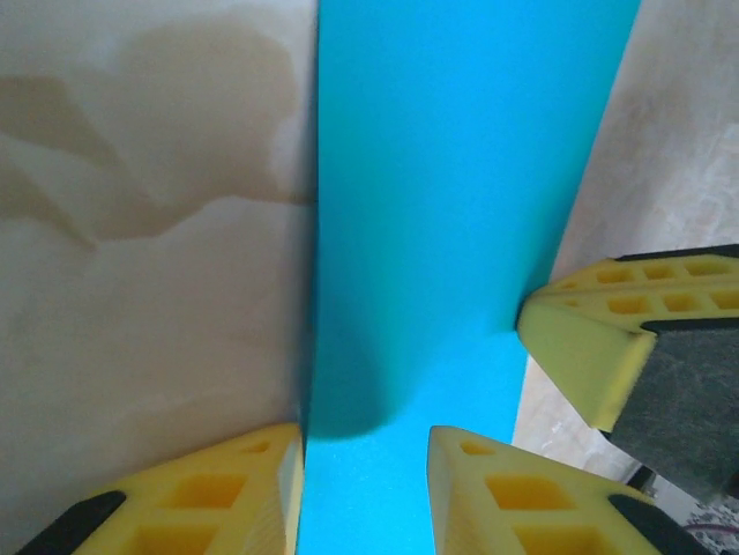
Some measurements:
Is the separation between the blue paper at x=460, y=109 and the tool tip below 40 mm?
(1) No (2) Yes
-> (1)
